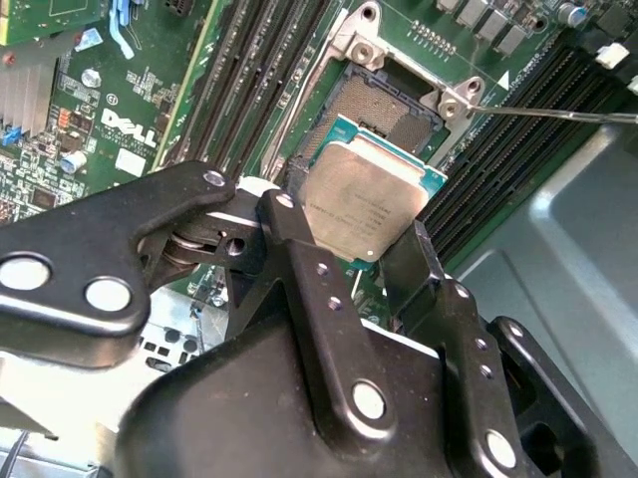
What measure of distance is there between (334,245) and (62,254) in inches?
4.10

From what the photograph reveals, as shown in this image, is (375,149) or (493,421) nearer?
(493,421)

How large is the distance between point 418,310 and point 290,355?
0.210 ft

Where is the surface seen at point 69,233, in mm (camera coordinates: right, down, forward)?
(-41, -1, 65)

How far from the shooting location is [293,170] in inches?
5.38

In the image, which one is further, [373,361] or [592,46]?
[592,46]

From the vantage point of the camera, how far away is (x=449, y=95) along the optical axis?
16.9cm

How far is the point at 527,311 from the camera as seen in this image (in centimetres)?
17.7

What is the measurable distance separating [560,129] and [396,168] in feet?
0.323

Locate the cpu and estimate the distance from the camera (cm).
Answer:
(365, 199), 14.2 cm

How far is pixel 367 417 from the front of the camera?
5.8 centimetres

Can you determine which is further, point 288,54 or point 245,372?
point 288,54

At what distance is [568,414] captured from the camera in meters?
0.090

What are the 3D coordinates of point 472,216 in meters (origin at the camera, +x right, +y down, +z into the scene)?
(0.081, -0.011, 0.208)

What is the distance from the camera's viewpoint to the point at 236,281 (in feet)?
0.362

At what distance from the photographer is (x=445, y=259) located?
0.741 feet

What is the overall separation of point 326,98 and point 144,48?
0.264 ft

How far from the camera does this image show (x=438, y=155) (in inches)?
7.48
